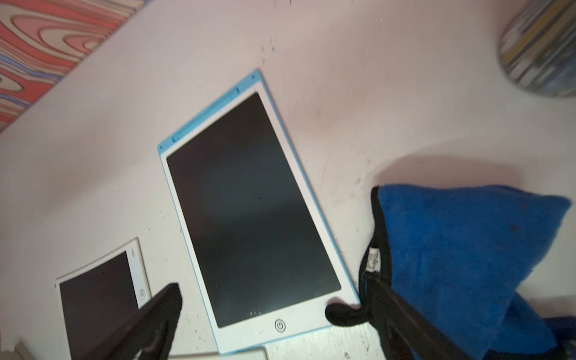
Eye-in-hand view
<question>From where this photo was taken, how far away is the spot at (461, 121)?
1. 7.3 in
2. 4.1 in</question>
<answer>1</answer>
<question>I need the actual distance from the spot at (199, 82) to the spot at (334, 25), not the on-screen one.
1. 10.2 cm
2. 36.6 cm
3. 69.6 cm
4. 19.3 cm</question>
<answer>4</answer>
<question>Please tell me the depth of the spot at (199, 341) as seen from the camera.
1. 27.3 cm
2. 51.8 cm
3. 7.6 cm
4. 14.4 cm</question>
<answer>1</answer>
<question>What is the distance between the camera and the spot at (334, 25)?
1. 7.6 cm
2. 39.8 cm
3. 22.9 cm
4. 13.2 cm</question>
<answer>3</answer>
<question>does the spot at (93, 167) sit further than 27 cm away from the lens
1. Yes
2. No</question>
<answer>1</answer>
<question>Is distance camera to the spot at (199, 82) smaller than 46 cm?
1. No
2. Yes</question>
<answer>2</answer>
